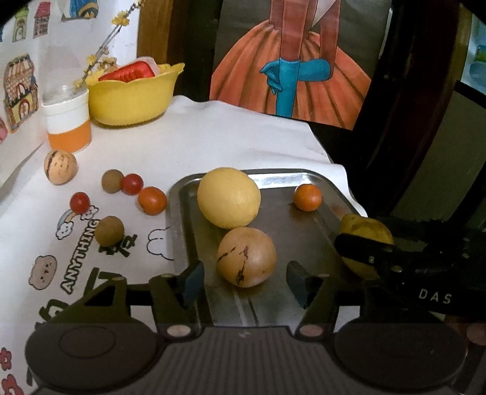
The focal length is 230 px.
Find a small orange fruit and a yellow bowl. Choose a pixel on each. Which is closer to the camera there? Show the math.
Small orange fruit: at (307, 196), depth ~ 24.2 cm
Yellow bowl: at (117, 103), depth ~ 29.6 cm
Compare the depths: 24.2 < 29.6
Closer to the camera: small orange fruit
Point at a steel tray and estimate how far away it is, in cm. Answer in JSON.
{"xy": [302, 236], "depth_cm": 22.5}
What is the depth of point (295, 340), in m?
0.052
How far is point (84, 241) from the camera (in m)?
0.176
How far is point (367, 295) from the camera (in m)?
0.077
